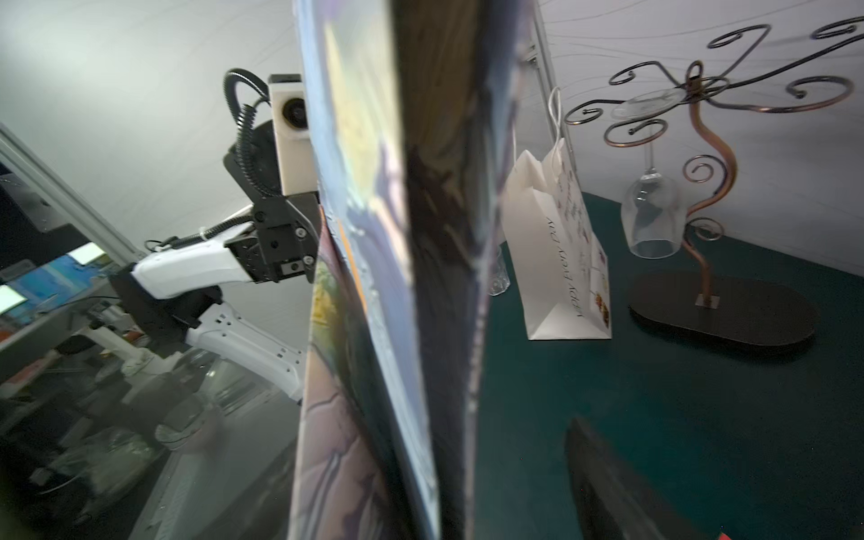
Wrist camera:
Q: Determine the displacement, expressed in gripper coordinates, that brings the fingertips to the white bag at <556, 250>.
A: 176 mm right / 109 mm down / 378 mm forward.
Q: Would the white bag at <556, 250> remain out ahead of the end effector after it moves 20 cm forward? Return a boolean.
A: True
